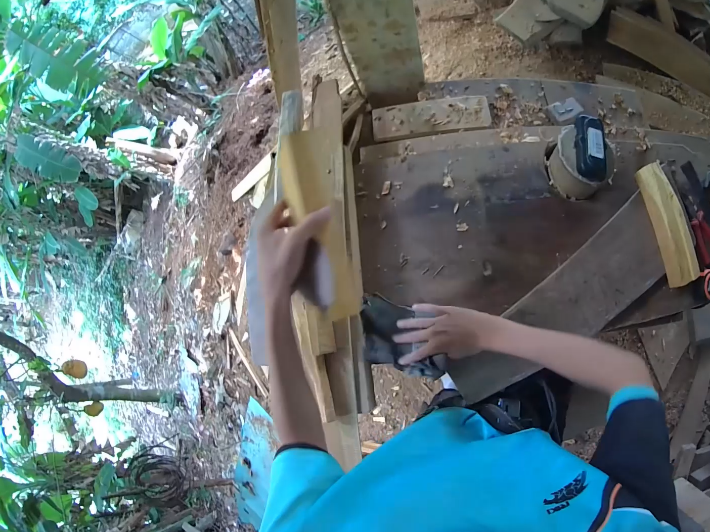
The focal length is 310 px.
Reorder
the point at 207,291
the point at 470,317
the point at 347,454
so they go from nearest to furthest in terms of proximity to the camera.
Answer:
the point at 470,317, the point at 347,454, the point at 207,291

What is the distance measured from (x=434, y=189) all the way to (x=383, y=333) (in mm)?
251

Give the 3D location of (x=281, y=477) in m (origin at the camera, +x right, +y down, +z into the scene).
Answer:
(-0.085, 0.222, 0.270)

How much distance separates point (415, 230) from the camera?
504 millimetres

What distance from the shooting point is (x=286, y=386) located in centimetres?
33.3

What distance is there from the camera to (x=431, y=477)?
0.247 metres

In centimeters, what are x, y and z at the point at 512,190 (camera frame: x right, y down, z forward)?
(25.7, -12.7, 45.5)

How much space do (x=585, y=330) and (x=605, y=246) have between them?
5.46 inches

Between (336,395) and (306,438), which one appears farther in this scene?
(336,395)

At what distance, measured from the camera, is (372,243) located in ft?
1.726

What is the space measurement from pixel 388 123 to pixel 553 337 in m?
0.530

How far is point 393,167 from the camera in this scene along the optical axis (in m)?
0.526

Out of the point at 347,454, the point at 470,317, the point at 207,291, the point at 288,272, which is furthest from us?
the point at 207,291

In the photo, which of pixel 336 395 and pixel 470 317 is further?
pixel 336 395

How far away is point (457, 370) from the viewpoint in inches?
16.79

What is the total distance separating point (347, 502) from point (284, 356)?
0.171 meters

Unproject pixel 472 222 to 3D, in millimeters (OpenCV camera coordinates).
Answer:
(189, -71, 475)

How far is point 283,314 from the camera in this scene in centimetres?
33.0

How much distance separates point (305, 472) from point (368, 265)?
34.0cm

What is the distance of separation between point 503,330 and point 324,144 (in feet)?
1.364

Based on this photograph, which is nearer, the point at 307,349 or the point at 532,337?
the point at 532,337

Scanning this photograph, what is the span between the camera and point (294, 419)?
334 mm

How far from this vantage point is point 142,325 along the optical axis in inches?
236.04
